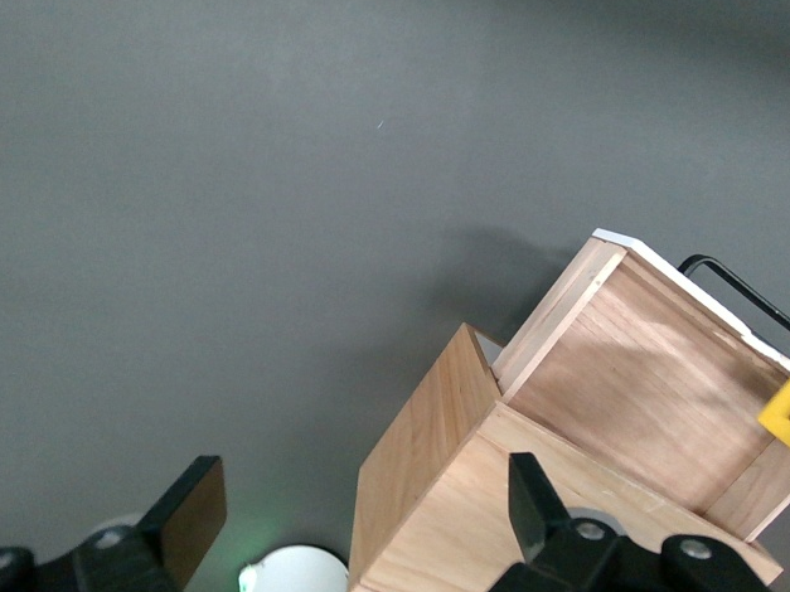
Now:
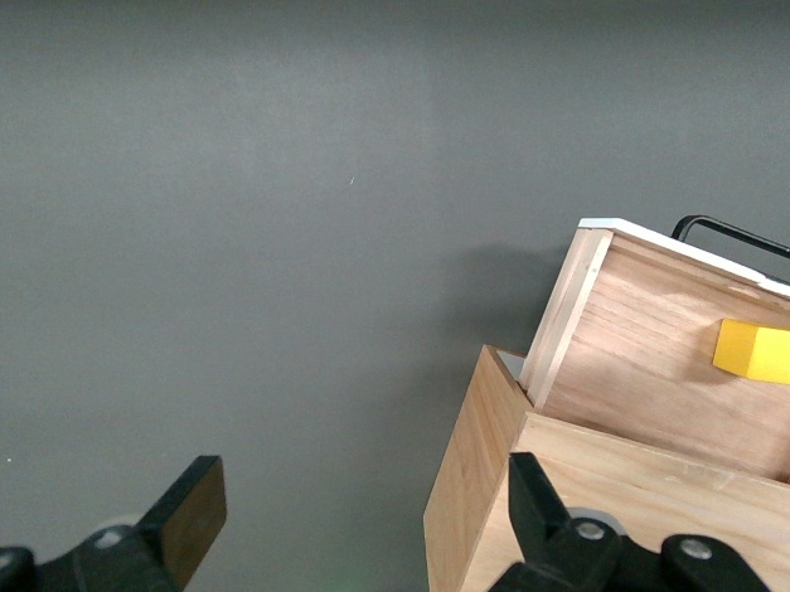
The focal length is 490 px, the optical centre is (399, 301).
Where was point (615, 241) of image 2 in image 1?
[625, 259]
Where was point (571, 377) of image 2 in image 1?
[543, 377]
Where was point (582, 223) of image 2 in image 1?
[597, 233]
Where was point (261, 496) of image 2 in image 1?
[207, 413]
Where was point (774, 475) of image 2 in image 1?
[693, 508]
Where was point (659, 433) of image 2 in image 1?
[605, 448]
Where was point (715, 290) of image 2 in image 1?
[697, 330]
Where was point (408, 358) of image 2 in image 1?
[387, 316]
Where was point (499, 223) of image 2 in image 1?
[512, 209]
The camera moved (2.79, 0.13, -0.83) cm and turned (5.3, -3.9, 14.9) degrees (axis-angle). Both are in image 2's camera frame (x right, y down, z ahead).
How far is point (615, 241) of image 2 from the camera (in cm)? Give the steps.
Same point in image 1: (625, 259)
Lens distortion: small
Without the rotation = (625, 259) rotated by (-5.3, 3.9, -14.9) degrees = (651, 241)
Shift in x = 651 - 615 = 36 px
Pixels from centre = 651 - 399 = 252 px
Depth = (focal length × move right - pixels from centre × move ahead) / shift = (490 × 2.79 - 252 × (-0.83)) / 36 = (1367.1 - (-209.16)) / 36 = 1576.26 / 36 = 43.8 cm
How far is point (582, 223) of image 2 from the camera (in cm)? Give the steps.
Same point in image 1: (597, 233)
Lens distortion: small
Without the rotation = (597, 233) rotated by (-5.3, 3.9, -14.9) degrees = (615, 223)
Shift in x = 615 - 582 = 33 px
Pixels from centre = 615 - 399 = 216 px
Depth = (focal length × move right - pixels from centre × move ahead) / shift = (490 × 2.79 - 216 × (-0.83)) / 33 = (1367.1 - (-179.28)) / 33 = 1546.38 / 33 = 46.9 cm
